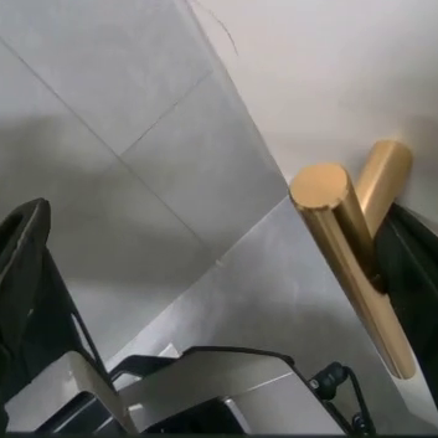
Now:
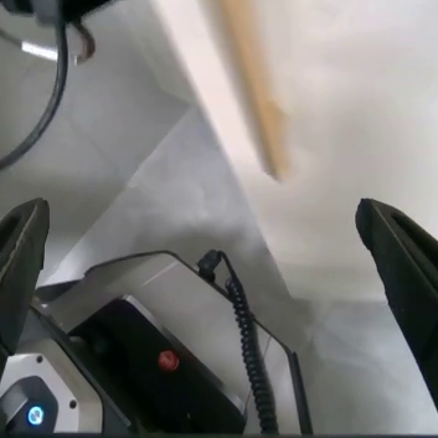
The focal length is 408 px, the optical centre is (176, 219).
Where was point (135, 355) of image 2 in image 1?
out of view
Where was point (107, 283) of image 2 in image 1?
[208, 374]
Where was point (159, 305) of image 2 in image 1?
[262, 421]
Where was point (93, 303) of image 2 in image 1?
[189, 394]
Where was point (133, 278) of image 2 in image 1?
[237, 378]
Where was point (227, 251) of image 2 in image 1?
[358, 365]
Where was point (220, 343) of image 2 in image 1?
out of view
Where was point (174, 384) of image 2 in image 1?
out of view
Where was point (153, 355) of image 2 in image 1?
out of view
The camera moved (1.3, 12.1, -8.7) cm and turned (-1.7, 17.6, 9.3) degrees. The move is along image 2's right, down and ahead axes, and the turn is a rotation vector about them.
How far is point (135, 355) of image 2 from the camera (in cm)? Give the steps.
Match in image 1: out of view, so can't triangulate
Estimated depth ~ 68.6 cm
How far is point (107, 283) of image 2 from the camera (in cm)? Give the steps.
Match in image 1: (208, 374)
Lens distortion: small
Without the rotation = (208, 374) rotated by (1.7, -17.6, -9.3) degrees = (106, 365)
Parallax in y = 365 - 283 = 82 px
Pixels from centre = 365 - 219 = 146 px
Depth = (focal length * move down - pixels from centre * move ahead) / parallax = (408 * 12.1 - 146 * (-8.7)) / 82 = (4936.8 - (-1270.2)) / 82 = 6207 / 82 = 75.7 cm
